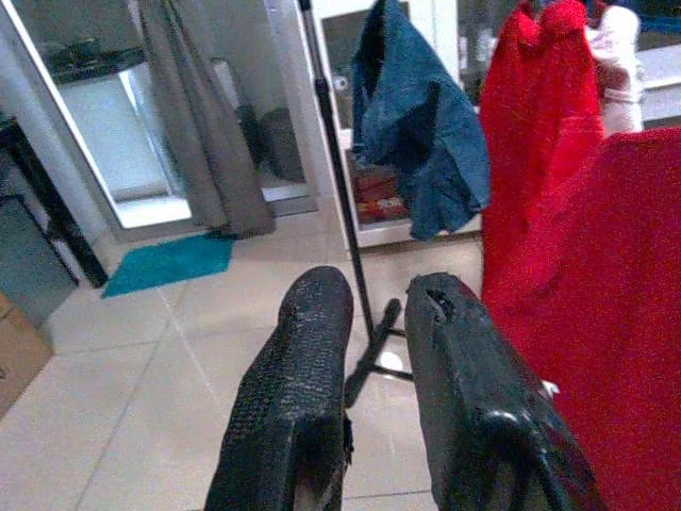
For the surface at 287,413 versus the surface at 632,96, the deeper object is the surface at 632,96.
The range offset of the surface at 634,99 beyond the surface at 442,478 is 43.3 cm.
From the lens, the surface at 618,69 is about 50.3 cm away.
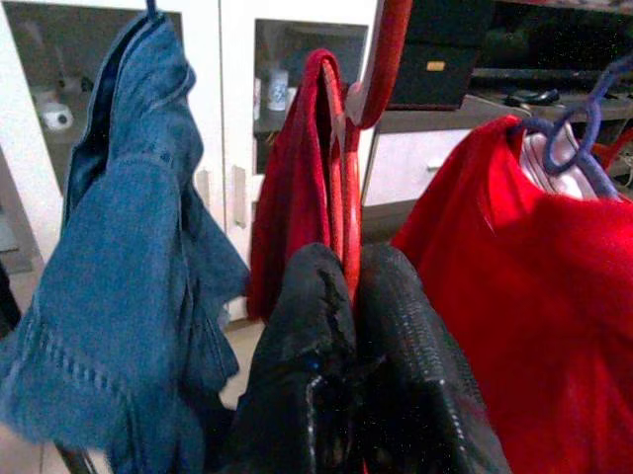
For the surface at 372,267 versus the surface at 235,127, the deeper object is the surface at 235,127.
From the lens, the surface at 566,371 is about 23.0 cm away.
